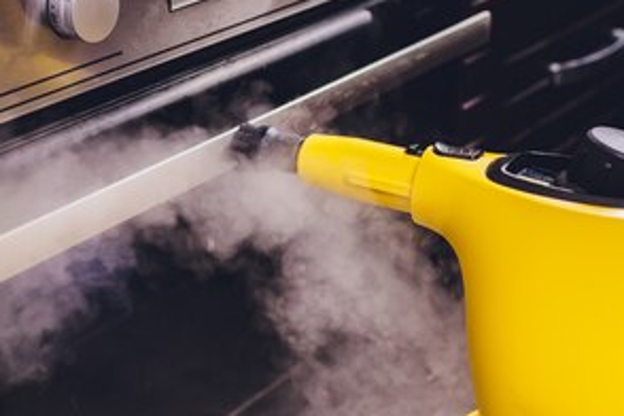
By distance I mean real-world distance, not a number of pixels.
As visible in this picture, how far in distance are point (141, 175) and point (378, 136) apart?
1.15ft

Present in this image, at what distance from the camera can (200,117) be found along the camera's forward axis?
85 centimetres

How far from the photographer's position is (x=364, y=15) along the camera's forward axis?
0.99 metres

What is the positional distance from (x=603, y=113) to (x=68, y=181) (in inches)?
35.9

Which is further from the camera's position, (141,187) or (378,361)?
(378,361)

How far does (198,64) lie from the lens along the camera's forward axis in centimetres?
85

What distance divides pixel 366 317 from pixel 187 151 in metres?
0.37

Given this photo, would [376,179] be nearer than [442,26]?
Yes

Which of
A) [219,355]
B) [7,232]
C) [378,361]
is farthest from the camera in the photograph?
[378,361]

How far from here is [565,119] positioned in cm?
140

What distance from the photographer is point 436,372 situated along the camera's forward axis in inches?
48.1

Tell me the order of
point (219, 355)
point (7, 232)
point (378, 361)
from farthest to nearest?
point (378, 361)
point (219, 355)
point (7, 232)

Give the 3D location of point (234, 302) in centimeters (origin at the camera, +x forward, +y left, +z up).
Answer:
(98, 6, -8)

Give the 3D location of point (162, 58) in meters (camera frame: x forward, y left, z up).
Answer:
(0.81, 0.10, 0.10)

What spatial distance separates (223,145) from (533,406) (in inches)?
10.9

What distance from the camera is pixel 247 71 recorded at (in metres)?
0.88

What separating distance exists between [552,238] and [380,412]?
19.3 inches

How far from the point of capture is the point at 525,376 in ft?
2.48

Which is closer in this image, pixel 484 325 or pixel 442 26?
pixel 484 325

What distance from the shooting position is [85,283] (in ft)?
2.74

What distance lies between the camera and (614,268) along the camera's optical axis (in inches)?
27.6

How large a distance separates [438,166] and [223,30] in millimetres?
202

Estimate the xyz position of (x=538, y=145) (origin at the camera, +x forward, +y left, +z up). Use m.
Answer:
(1.36, -0.25, 0.07)
